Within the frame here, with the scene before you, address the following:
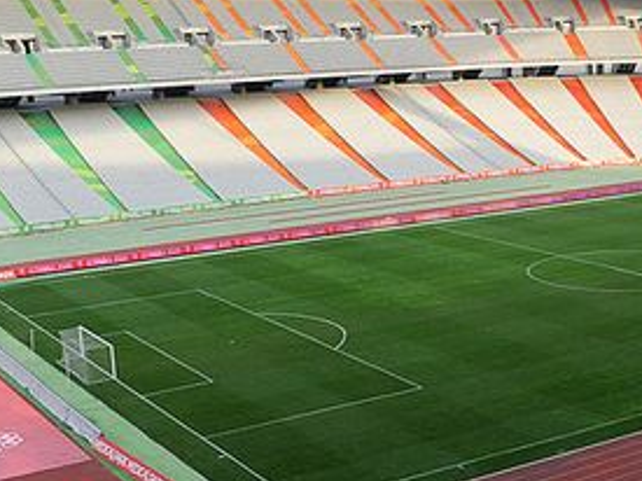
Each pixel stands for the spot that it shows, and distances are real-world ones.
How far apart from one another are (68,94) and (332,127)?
12.3 m

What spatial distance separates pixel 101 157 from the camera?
190 ft

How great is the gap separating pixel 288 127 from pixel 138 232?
565 inches

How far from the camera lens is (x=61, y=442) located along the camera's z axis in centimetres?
2732

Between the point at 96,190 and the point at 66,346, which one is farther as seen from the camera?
the point at 96,190

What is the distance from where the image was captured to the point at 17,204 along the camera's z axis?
53367 mm

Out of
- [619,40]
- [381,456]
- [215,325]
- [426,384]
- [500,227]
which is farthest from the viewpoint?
[619,40]

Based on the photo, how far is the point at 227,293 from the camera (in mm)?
39550

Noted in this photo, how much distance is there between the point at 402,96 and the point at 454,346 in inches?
1466

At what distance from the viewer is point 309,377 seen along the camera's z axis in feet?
100

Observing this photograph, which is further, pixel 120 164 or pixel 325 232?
pixel 120 164

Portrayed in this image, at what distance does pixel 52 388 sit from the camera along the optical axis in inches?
1213

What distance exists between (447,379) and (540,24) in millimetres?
49730

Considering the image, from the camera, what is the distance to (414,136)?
64.3m

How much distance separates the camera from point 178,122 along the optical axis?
204 ft

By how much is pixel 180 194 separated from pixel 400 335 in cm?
2444

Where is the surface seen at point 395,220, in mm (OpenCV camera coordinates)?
(2973, -787, 50472)

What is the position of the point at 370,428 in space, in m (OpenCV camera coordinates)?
(1.03, 3.95, 26.63)

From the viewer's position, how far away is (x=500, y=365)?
30.5 meters

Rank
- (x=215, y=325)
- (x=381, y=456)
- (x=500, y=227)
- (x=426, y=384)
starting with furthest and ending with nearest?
(x=500, y=227)
(x=215, y=325)
(x=426, y=384)
(x=381, y=456)

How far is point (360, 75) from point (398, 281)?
95.4ft

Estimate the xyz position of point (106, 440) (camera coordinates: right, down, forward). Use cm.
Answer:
(-433, 409, 2659)

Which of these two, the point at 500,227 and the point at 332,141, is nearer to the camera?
the point at 500,227
